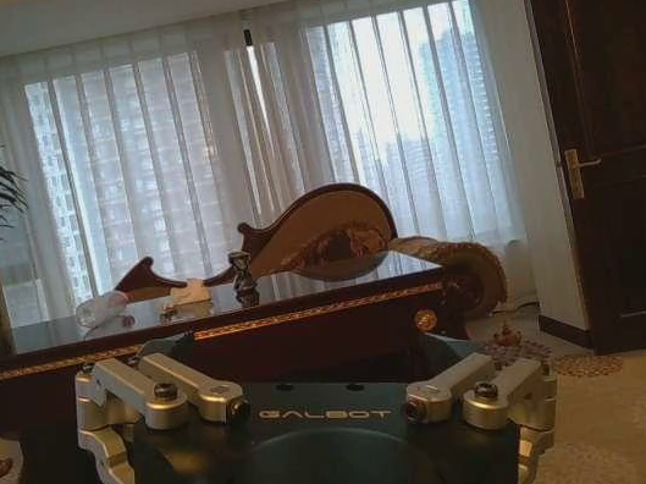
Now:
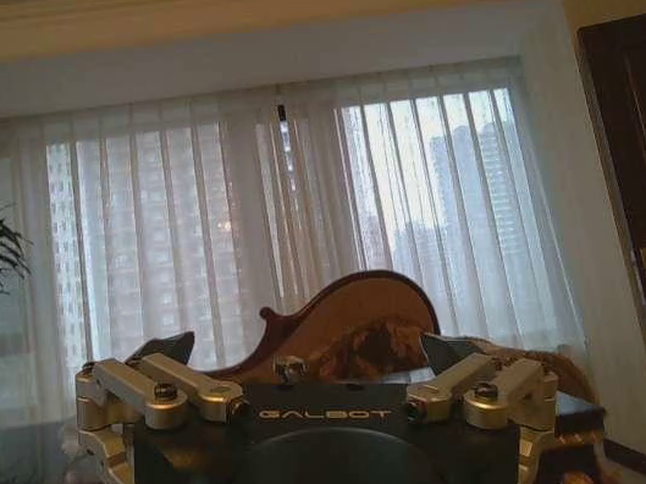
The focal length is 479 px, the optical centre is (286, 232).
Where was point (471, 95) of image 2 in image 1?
[431, 9]
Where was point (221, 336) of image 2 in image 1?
[208, 256]
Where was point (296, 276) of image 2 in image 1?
[271, 193]
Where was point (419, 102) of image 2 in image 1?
[380, 18]
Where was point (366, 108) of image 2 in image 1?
[329, 27]
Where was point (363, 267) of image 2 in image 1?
[331, 180]
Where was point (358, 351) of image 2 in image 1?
[322, 254]
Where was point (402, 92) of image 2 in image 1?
[363, 9]
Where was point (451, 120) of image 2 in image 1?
[411, 35]
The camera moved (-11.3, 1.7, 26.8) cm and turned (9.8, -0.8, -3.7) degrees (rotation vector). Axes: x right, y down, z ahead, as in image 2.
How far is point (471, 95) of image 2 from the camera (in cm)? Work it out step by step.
Same point in image 1: (431, 9)
Lens distortion: small
With the camera's turn undone = (431, 9) rotated by (-9.8, 0.8, 3.7) degrees = (440, 111)
Parallax in x = 440 - 471 = -31 px
Pixels from centre = 440 - 286 = 154 px
Depth = (focal length * move right - pixels from centre * move ahead) / parallax = (479 * (-11.3) - 154 * 26.8) / (-31) = (-5412.7 - 4127.2) / (-31) = -9539.9 / (-31) = 307.7 cm
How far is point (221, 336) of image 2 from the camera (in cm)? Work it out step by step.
Same point in image 1: (208, 256)
Lens distortion: small
With the camera's turn undone = (208, 256) rotated by (-9.8, 0.8, 3.7) degrees = (209, 334)
Parallax in x = 209 - 221 = -12 px
Pixels from centre = 209 - 286 = -77 px
Depth = (focal length * move right - pixels from centre * move ahead) / parallax = (479 * (-11.3) - (-77) * 26.8) / (-12) = (-5412.7 - (-2063.6)) / (-12) = -3349.1 / (-12) = 279.1 cm
